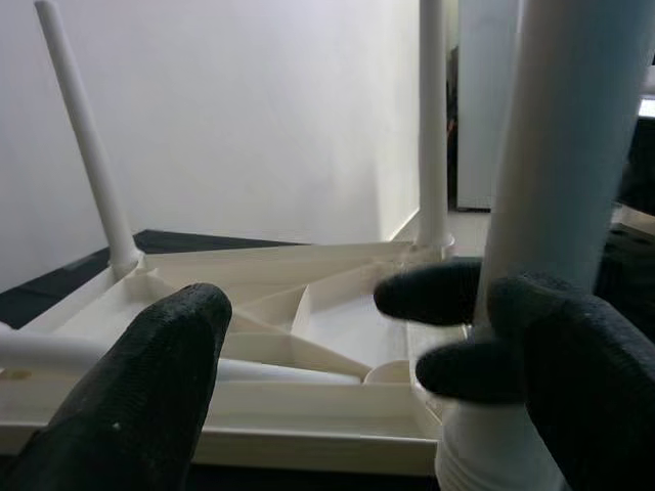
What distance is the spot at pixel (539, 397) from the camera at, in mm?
80 millimeters

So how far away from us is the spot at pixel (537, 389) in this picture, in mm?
80 millimeters

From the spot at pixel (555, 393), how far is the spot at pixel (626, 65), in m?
0.100 meters

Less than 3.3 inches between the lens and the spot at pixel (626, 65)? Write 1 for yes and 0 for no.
0

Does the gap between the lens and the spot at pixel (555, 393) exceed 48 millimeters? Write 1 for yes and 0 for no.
1

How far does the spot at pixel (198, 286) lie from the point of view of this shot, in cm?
9.5 centimeters

